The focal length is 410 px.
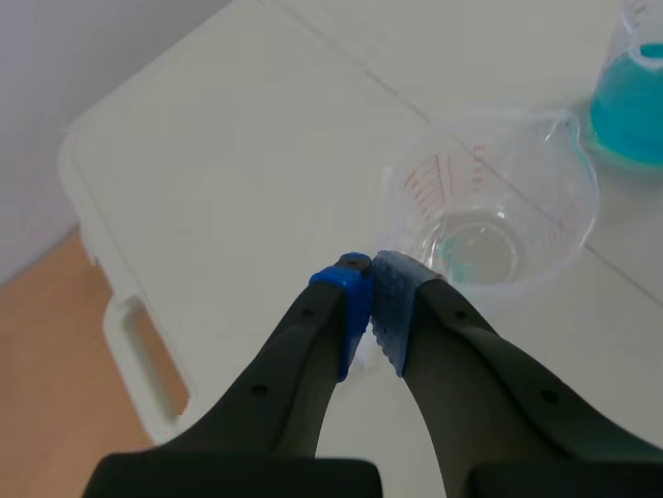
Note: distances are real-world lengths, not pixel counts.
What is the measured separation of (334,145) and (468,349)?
10.69 inches

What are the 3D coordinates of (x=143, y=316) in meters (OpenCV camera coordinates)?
(-0.146, 0.046, 0.310)

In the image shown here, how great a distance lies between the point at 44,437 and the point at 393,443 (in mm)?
535

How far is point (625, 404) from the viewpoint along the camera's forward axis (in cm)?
20.9

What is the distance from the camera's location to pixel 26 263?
25.77 inches

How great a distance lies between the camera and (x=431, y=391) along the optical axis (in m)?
0.09

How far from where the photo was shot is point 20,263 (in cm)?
64.8

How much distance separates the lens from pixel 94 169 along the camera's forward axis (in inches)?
14.97

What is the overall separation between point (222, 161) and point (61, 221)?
453 mm

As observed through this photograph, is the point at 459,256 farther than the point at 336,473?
Yes

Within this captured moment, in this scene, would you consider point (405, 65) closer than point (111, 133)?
Yes

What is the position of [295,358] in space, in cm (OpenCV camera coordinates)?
(-0.7, 1.8, 7.1)

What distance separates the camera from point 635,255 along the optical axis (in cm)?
23.5

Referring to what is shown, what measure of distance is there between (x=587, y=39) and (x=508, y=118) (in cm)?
8.9

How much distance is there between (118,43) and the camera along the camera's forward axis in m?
0.52

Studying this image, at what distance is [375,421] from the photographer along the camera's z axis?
9.32 inches

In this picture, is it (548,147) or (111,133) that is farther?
(111,133)
